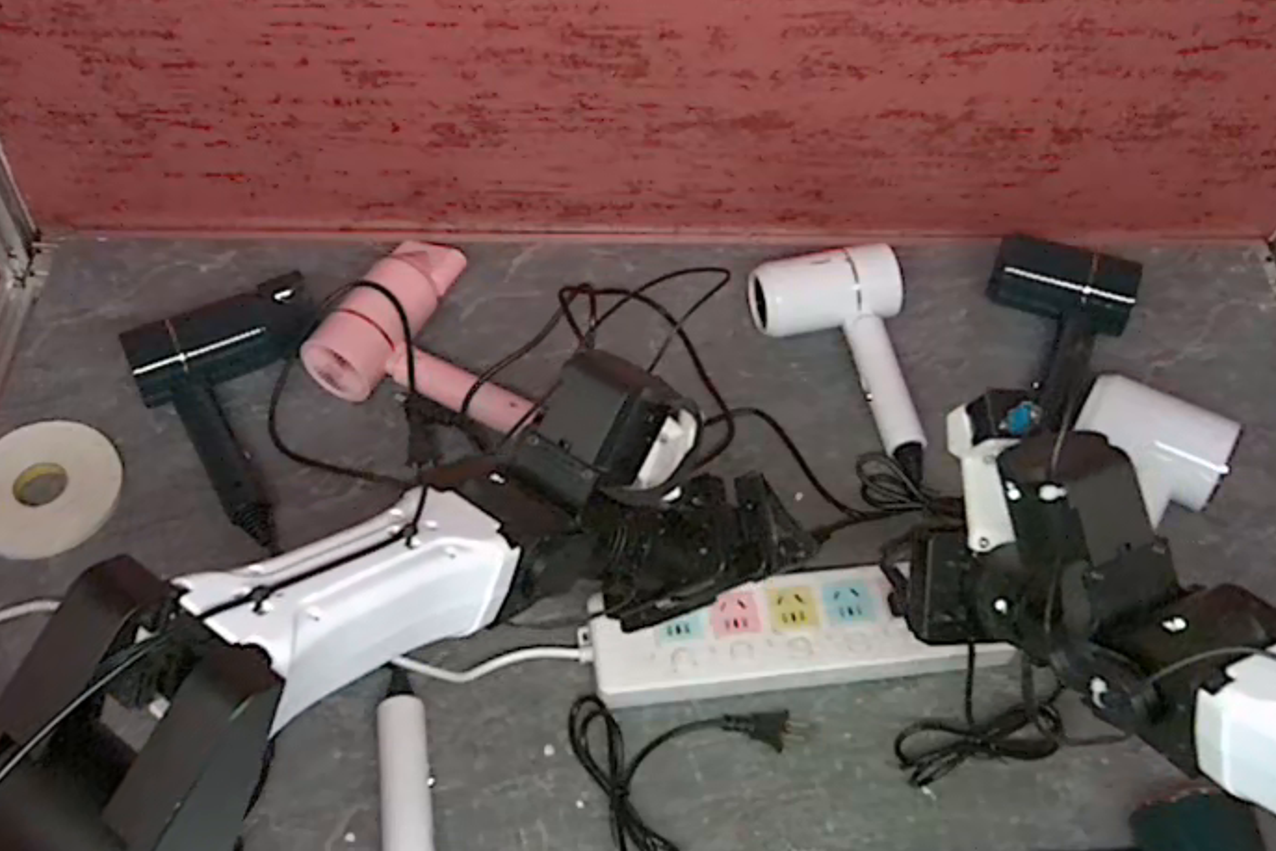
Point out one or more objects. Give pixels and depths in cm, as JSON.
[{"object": "black hair dryer", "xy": [186, 357], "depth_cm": 107.4}]
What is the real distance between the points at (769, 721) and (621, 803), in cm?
12.0
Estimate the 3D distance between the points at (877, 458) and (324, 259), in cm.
52.3
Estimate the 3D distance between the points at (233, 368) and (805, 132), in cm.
52.2
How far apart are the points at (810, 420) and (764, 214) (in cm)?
23.6
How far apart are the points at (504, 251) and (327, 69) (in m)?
0.226
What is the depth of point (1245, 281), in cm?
121.5
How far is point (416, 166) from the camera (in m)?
1.201
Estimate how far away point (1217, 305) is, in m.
1.188
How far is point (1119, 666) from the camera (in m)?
0.623
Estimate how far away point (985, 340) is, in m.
1.173
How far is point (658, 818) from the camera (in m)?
0.895
